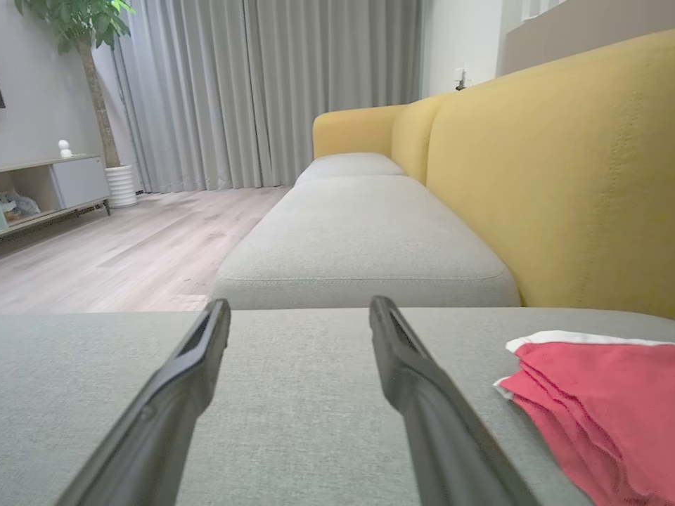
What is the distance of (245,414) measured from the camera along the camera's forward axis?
24.2 cm

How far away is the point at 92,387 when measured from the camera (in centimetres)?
26.8

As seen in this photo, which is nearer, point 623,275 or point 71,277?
point 623,275

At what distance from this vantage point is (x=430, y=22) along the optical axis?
285.1 cm

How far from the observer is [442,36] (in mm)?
2505

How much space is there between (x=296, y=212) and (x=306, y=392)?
27.50 inches

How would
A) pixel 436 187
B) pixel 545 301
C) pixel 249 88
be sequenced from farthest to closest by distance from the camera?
pixel 249 88
pixel 436 187
pixel 545 301

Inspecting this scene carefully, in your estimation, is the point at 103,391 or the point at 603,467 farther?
the point at 103,391

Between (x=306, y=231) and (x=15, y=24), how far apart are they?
120.96 inches

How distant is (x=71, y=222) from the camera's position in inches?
100.29

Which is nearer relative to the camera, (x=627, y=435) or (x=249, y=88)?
(x=627, y=435)

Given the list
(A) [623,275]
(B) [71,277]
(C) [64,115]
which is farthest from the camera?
(C) [64,115]

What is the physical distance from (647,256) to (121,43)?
4.218 metres

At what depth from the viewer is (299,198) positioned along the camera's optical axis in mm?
1142

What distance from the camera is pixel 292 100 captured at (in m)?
3.399

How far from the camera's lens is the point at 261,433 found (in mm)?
227

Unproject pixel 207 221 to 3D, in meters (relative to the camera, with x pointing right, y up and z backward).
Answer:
(-0.907, 0.226, -2.360)

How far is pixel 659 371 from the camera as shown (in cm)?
25.3

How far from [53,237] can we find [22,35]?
1514 mm

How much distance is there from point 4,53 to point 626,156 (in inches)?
131.54

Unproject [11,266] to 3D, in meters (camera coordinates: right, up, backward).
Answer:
(-1.766, -0.060, -1.655)

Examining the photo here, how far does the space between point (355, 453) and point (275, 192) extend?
3212 millimetres

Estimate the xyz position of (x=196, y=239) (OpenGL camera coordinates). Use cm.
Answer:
(-83.1, 7.9, -197.4)
